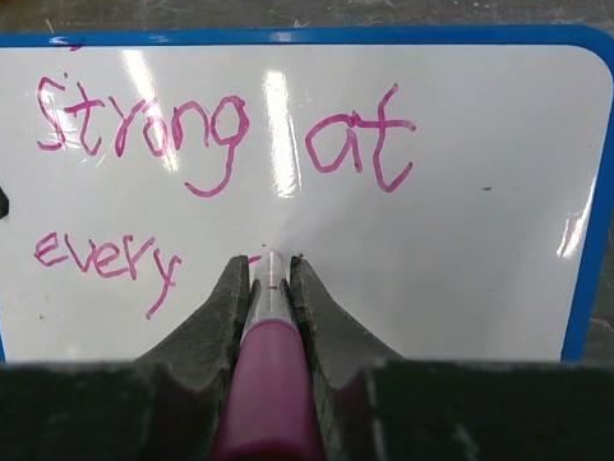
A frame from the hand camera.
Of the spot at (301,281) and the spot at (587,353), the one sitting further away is the spot at (587,353).
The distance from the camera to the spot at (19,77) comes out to 0.22 meters.
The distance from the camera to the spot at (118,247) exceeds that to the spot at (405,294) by 0.04 meters.
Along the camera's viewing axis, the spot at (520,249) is 0.18 meters out.
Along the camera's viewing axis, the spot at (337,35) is 0.17 meters out.
